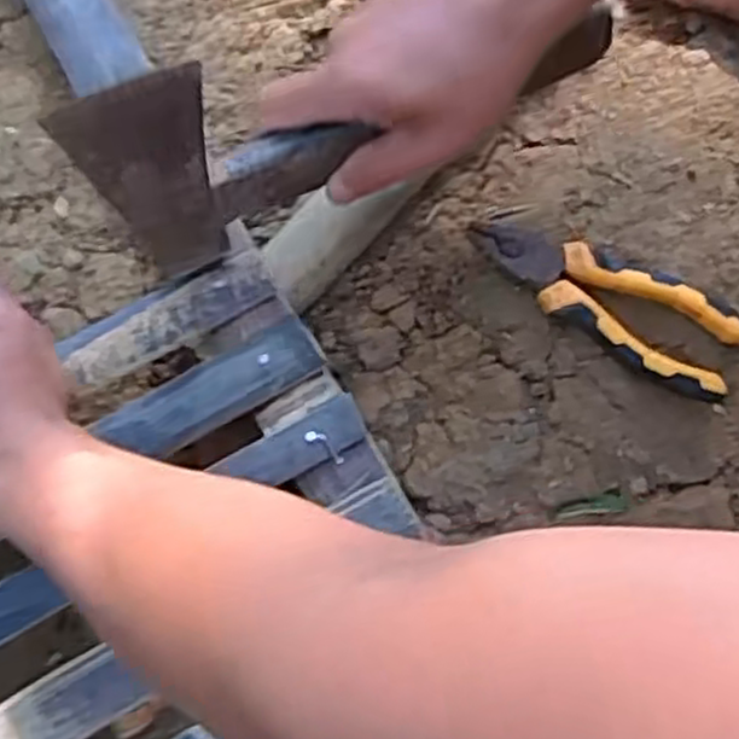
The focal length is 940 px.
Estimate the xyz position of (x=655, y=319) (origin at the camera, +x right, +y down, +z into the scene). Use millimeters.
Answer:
(156, -29, 512)

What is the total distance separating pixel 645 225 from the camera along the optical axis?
1.714 feet

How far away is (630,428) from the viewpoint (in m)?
0.500

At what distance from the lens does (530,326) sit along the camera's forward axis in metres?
0.505

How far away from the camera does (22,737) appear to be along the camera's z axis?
0.443 m

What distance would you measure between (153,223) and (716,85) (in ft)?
1.086

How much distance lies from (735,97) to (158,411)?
366 mm

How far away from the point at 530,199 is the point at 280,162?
0.156 metres

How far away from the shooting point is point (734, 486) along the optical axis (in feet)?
1.649

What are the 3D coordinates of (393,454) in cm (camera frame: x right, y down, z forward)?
(1.3, 4.3, 50.4)

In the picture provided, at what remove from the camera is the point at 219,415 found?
47.3 cm

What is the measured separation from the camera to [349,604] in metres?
0.229

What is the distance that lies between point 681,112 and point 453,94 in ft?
0.633

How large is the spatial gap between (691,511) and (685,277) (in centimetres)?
12.6

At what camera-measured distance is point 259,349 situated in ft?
1.566

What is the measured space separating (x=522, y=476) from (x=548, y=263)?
0.371ft

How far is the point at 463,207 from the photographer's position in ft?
1.720

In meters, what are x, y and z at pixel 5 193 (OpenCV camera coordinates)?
(-0.211, -0.104, 0.543)

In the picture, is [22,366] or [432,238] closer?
[22,366]
